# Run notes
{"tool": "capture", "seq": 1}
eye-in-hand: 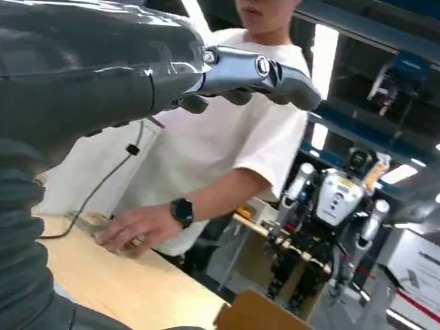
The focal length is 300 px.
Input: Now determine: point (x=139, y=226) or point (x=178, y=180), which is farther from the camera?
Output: It's point (x=178, y=180).
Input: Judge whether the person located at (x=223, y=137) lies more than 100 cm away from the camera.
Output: No
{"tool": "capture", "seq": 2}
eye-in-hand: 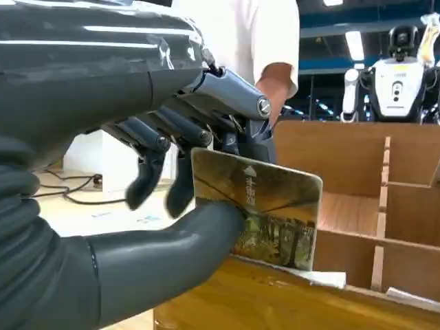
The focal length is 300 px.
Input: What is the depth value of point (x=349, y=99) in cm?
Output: About 199.4 cm from the camera.
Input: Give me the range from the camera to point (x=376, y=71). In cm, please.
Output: 186.6 cm or so.
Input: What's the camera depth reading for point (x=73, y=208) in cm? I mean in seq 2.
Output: That's 48.6 cm.
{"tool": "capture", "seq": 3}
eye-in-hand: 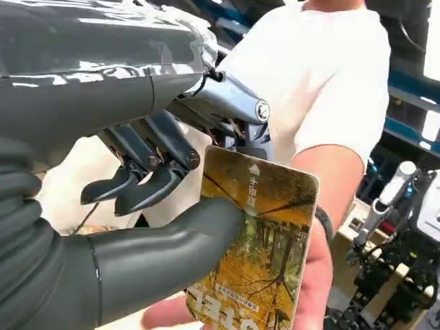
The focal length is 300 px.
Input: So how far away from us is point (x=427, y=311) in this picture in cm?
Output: It's roughly 167.3 cm from the lens.
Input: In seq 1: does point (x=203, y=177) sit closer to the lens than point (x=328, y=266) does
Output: Yes
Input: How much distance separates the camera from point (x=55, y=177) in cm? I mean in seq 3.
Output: Somewhere near 46.8 cm.
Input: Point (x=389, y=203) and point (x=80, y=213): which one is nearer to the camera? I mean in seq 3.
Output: Going with point (x=80, y=213).
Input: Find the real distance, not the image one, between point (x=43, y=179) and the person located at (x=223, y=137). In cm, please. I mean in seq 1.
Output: Approximately 40.0 cm.
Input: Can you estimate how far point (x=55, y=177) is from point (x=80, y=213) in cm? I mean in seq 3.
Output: ~9.3 cm
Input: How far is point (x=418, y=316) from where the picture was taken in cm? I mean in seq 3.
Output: I'd say 166.3 cm.
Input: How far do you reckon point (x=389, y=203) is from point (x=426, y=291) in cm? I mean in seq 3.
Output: ~55.6 cm
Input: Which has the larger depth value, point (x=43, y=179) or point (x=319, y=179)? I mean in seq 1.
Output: Point (x=319, y=179) is the farther one.
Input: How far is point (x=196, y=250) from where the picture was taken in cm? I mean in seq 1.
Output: Its depth is about 133.6 cm.
